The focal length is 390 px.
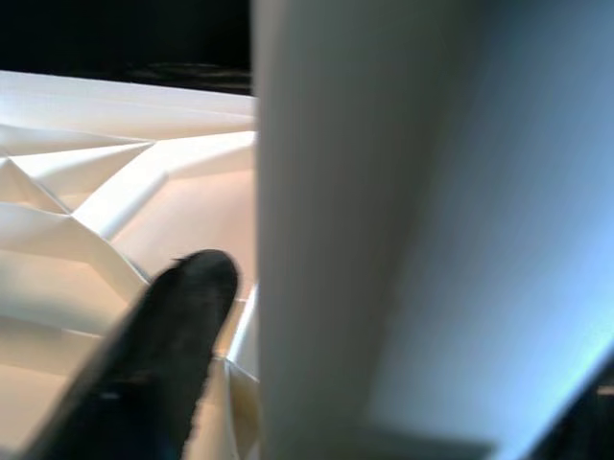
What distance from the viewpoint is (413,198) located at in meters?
0.062

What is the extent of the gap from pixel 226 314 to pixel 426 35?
0.069 meters

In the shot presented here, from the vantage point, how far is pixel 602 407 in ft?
0.196

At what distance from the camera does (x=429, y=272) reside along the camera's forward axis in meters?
0.063

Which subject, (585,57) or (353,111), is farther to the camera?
(353,111)

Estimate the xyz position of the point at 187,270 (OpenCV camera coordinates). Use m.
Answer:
(-0.026, 0.010, 0.082)

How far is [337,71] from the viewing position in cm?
6.8

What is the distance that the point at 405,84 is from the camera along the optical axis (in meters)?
0.058

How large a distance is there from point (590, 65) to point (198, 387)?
76mm

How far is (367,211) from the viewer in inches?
2.70

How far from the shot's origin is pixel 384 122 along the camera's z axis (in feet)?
0.203

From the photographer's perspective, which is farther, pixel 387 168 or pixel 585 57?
pixel 387 168

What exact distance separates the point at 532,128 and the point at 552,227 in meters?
0.013

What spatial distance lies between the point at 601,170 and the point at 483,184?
14 mm

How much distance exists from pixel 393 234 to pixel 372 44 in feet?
0.100

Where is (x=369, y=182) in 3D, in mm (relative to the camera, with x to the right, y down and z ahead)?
(11, -7, 67)

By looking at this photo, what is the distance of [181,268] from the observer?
0.084 metres

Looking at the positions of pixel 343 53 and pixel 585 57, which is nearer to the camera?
pixel 585 57

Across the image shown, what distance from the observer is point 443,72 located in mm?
65

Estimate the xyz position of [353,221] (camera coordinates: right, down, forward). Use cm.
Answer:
(0.8, -0.1, 7.1)
